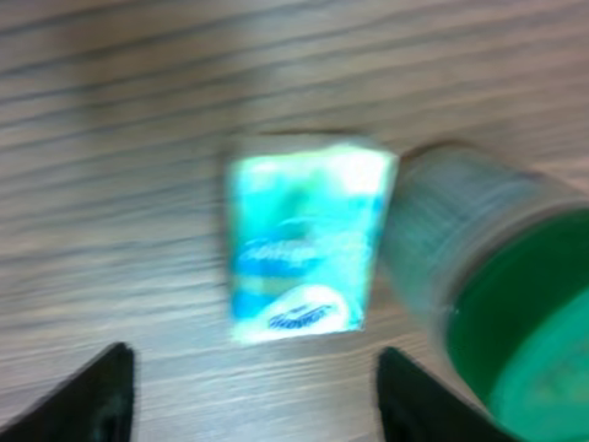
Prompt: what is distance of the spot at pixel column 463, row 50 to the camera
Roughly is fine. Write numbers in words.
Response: fifteen centimetres

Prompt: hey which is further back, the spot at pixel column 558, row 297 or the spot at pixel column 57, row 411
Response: the spot at pixel column 558, row 297

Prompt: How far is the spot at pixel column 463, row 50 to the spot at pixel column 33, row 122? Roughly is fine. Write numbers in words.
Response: fifteen centimetres

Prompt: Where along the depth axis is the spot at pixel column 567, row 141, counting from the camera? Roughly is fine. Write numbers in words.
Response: eighteen centimetres

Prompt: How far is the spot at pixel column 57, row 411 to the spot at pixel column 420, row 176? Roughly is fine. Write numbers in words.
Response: thirteen centimetres

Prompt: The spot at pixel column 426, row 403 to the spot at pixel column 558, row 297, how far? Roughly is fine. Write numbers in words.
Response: five centimetres

